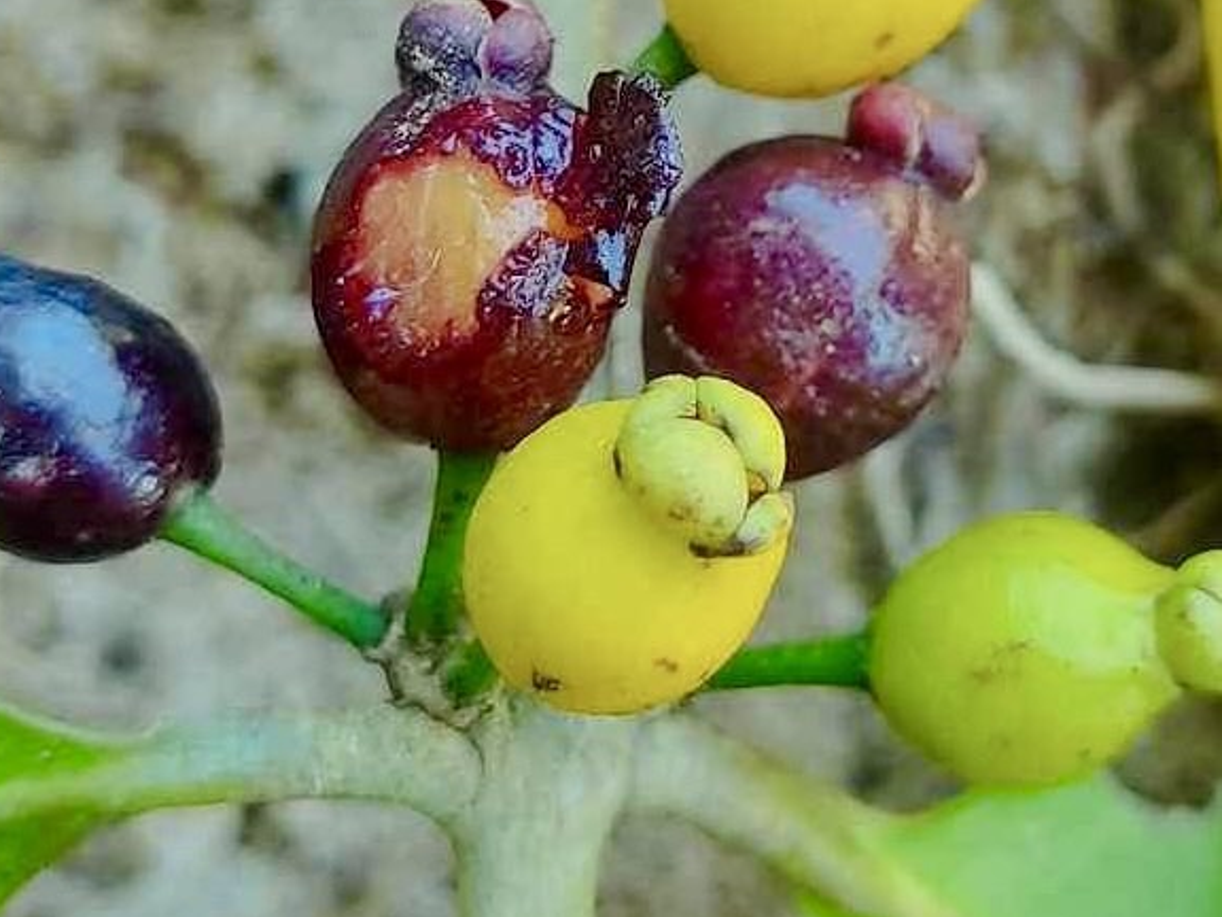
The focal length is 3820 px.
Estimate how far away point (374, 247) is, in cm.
12.1
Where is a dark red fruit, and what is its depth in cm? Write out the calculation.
Pixel: (486, 226)
Edge pixels: (423, 438), (546, 26)
Apparent span = √((546 − 423)² + (438 − 26)²) = 430 px
Actual span ≈ 1.4 cm
Distance from the camera = focal length × actual span ÷ apparent span = 3820 × 1.4 ÷ 430 = 12.4 cm
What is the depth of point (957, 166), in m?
0.132
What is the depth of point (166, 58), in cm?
16.7
